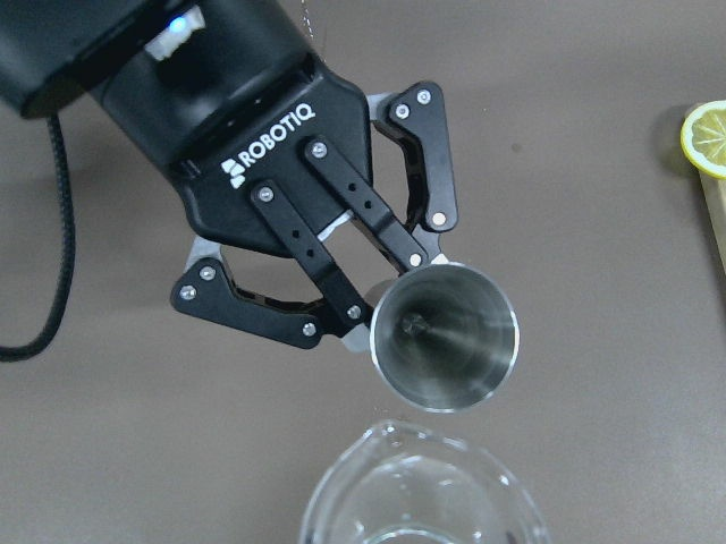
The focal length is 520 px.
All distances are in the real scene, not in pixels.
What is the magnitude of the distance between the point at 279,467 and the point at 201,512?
59mm

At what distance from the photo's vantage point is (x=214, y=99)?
0.167m

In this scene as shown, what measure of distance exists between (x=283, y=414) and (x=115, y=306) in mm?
142

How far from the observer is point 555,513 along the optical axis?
0.347 metres

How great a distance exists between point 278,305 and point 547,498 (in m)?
0.250

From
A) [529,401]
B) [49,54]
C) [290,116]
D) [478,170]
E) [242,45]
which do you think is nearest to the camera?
[49,54]

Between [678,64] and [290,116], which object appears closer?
[290,116]

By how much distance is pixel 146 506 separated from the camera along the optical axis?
348mm

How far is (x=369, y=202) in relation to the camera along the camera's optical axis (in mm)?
199

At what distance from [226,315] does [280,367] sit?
0.176 m

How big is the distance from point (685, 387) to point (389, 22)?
34.3 centimetres

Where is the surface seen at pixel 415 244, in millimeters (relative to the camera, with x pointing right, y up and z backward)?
(20, 10, -205)

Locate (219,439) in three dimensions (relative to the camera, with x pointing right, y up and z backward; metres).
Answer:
(-0.098, -0.115, -0.356)

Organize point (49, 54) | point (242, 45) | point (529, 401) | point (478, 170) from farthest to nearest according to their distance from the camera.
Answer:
point (478, 170)
point (529, 401)
point (242, 45)
point (49, 54)

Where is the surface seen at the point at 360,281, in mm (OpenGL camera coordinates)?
(-3, -8, -374)

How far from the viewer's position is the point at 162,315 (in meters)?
0.370

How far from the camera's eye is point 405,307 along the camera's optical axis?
0.212 meters

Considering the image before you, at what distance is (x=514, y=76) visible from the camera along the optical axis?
40.0 cm

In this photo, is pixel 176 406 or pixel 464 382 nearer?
pixel 464 382

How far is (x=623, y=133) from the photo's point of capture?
0.391 metres

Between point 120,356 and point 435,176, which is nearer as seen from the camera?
point 435,176

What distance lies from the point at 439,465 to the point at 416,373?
0.634 ft

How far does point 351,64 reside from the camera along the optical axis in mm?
403
